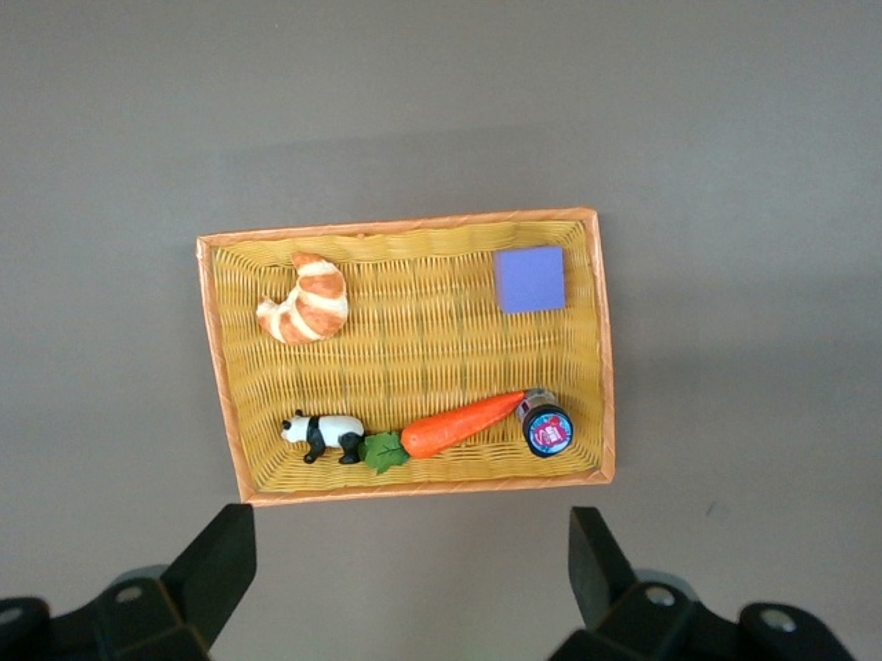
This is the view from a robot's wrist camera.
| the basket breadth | 278mm |
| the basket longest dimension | 398mm |
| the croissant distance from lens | 542mm |
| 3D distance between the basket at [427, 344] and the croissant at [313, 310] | 131mm |
